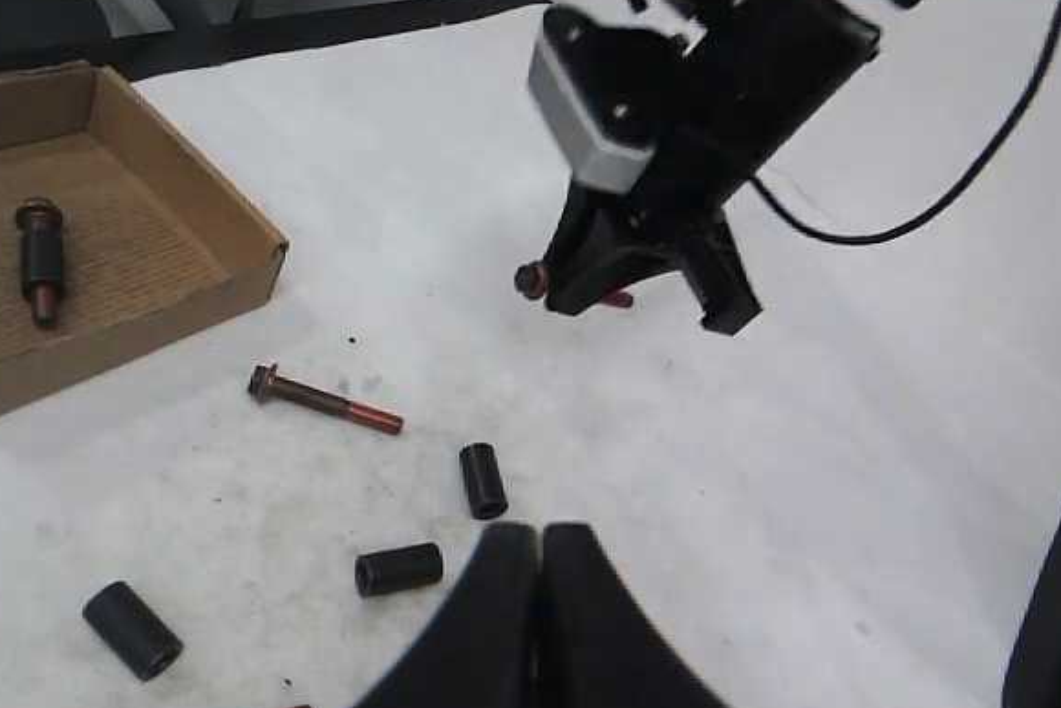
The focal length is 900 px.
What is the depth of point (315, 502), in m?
0.40
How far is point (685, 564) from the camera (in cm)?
45.7
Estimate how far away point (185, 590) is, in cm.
35.3
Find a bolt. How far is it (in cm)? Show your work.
Position in the image: (266, 385)
Edges: (250, 378), (401, 417)
Span in pixels = √((401 - 250)² + (417 - 378)²) = 156 px
Physical span ≈ 7.3 cm
Depth = focal length × physical span / span in pixels = 900 × 7.3 / 156 = 42.1 cm
